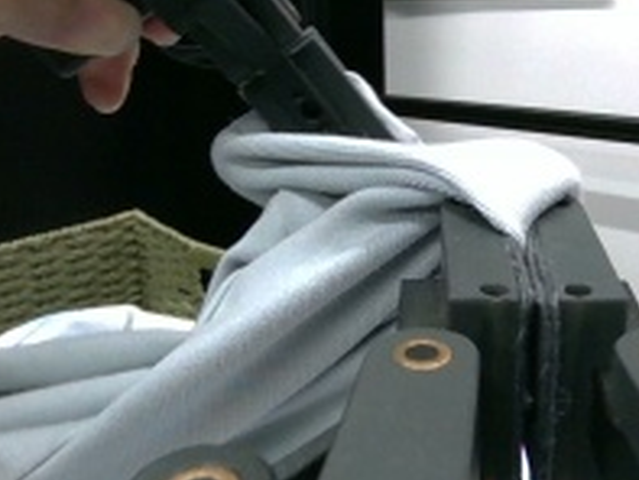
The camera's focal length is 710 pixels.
Query: Which sits further from the lens, the spot at x=566, y=89 or the spot at x=465, y=364? Reply in plain English.
Result: The spot at x=566, y=89.
Query: Find the difference in distance from the camera, the spot at x=225, y=102 versus the spot at x=296, y=358. Reply in plain English.
Result: The gap is 149.4 cm.
Query: Compute the norm of the vector from the spot at x=225, y=102 to the spot at x=296, y=358. Reply in plain English.
Result: ~154.3 cm
Query: What's the depth of the spot at x=348, y=60 in this frame? Reply in plain English.
Result: The depth is 161.0 cm.
Query: The spot at x=387, y=351 is it farther from camera than the spot at x=536, y=202? Return a boolean.
Result: False
